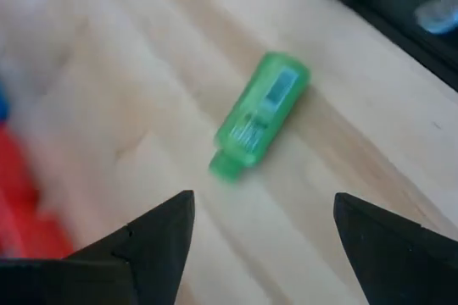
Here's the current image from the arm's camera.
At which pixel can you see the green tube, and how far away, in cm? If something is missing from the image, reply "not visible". (260, 114), 19.5 centimeters
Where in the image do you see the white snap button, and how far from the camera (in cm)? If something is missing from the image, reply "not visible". not visible
